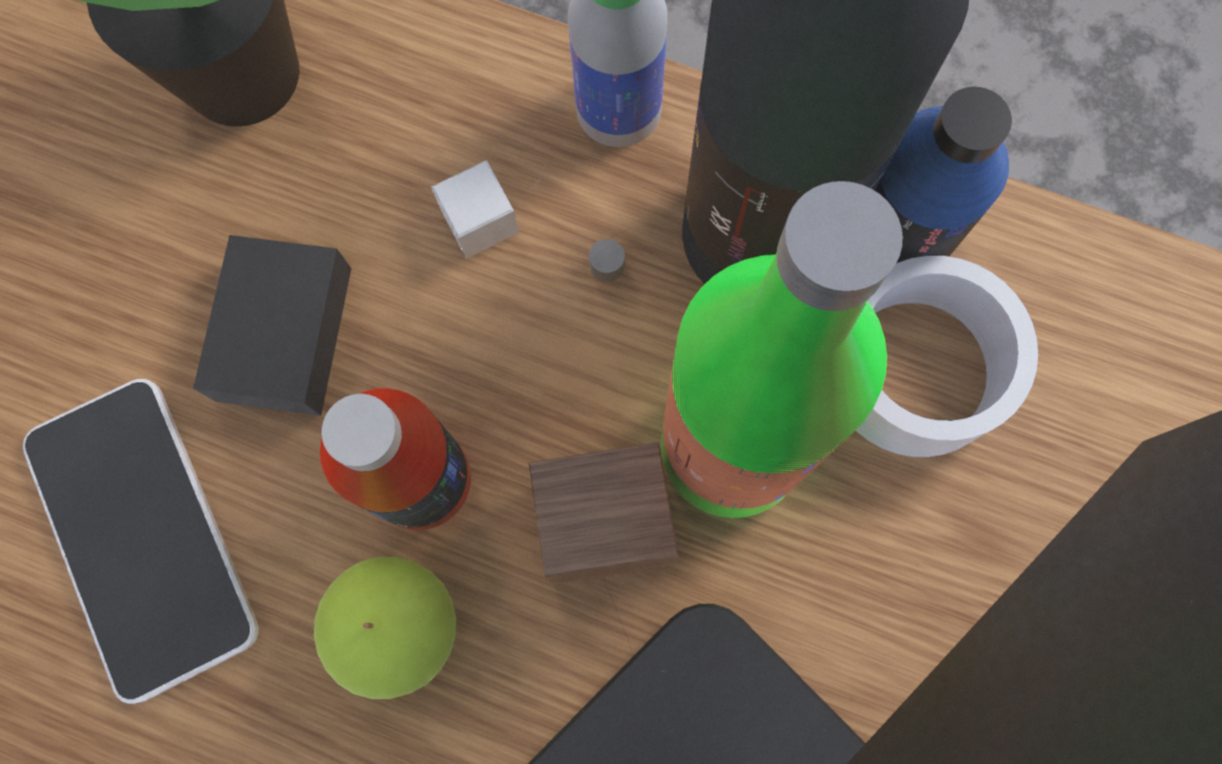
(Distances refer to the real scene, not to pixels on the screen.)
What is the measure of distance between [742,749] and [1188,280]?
0.35m

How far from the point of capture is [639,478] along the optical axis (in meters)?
0.50

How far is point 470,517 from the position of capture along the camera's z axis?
560mm

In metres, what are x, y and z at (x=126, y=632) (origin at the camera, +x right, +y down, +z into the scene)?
(-0.245, 0.127, 0.540)

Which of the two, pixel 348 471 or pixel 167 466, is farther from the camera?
pixel 167 466

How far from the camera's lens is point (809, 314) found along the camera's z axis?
295 mm

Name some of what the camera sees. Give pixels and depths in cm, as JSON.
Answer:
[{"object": "block", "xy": [602, 514], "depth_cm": 49.3}]

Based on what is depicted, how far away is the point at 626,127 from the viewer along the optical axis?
58.6 cm

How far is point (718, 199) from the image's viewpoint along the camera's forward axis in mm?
480

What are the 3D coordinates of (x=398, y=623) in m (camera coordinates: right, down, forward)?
(-0.097, 0.110, 0.488)

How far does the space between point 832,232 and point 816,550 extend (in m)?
0.31

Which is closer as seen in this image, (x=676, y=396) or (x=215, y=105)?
(x=676, y=396)

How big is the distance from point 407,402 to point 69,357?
9.32 inches

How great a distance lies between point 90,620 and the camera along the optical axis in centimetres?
54.2

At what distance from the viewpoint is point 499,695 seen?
538 millimetres

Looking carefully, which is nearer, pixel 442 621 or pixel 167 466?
pixel 442 621

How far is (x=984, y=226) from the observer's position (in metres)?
0.59

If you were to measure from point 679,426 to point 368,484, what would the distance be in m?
0.14
